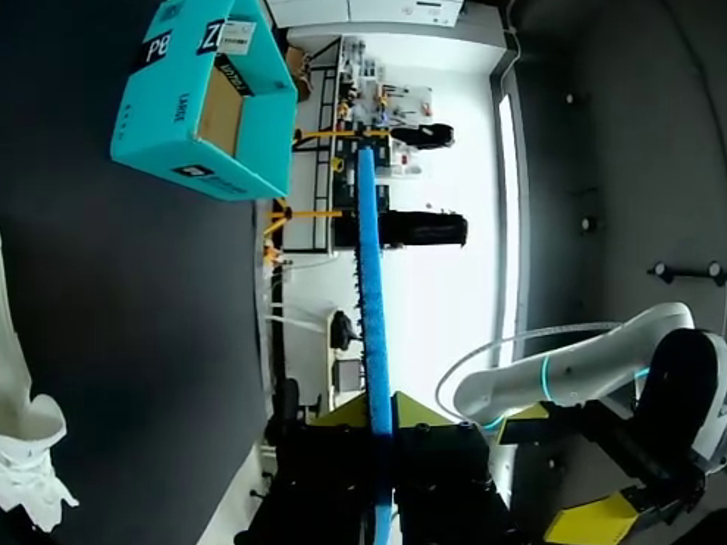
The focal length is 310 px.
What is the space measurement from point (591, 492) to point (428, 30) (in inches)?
199.54

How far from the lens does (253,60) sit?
0.507 m

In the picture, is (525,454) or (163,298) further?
(525,454)

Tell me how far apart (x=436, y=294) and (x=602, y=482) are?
8.903 ft

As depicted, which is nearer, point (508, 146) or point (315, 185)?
point (508, 146)

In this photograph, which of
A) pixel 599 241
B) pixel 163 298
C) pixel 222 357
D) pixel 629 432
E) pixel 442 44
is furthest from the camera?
pixel 442 44

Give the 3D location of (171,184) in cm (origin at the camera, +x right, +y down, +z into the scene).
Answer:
(-33.8, -15.2, 45.1)

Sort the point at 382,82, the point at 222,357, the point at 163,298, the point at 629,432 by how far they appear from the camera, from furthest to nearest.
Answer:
1. the point at 382,82
2. the point at 222,357
3. the point at 163,298
4. the point at 629,432

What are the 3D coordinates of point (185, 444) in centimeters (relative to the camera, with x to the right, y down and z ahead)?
(-34.6, 32.3, 45.4)

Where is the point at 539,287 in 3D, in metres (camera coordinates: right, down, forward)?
(1.809, 0.150, 2.830)

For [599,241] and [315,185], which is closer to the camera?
[599,241]

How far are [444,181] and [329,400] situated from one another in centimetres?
251.3

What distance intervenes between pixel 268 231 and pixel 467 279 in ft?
6.913

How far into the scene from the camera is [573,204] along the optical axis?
2.719 m

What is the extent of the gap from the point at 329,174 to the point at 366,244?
2.765 m

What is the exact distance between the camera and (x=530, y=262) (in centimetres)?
283.8

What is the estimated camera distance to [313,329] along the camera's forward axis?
3154 millimetres

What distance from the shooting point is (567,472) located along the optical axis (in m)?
2.363

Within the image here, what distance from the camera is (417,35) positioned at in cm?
251.0

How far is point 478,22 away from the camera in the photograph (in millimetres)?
2447

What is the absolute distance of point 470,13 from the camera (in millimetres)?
2437

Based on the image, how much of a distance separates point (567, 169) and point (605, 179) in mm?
582

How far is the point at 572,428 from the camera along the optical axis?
167 mm
